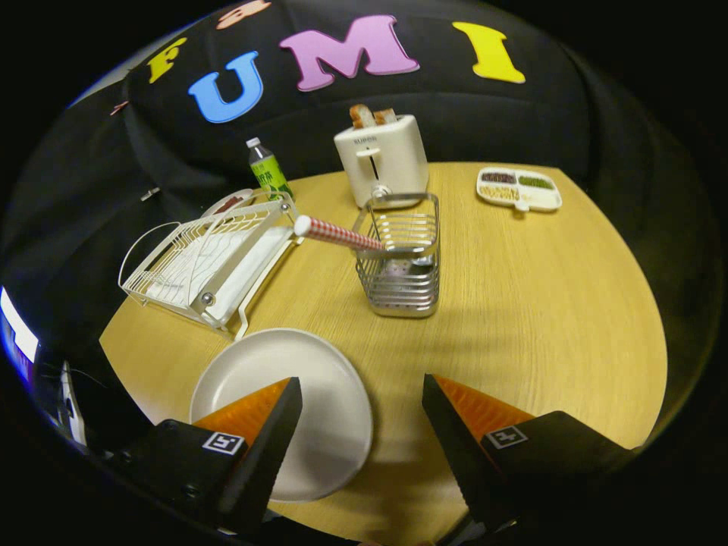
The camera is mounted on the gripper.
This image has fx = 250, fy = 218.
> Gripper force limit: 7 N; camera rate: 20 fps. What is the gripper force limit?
7 N
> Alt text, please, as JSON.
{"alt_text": "Fisheye view of a gripper over a wooden table with a white plate, a toaster, a metal basket and a dish rack"}
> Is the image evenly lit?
No, the table is well lit but the edges of the fisheye view fade to black.
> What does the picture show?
A gripper with orange-lined fingers faces a wooden table holding a plate, a dish rack, a metal basket, a toaster, a bottle and a divided dish, with colourful letters on a black cloth behind.
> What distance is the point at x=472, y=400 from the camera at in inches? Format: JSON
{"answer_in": 3.9}
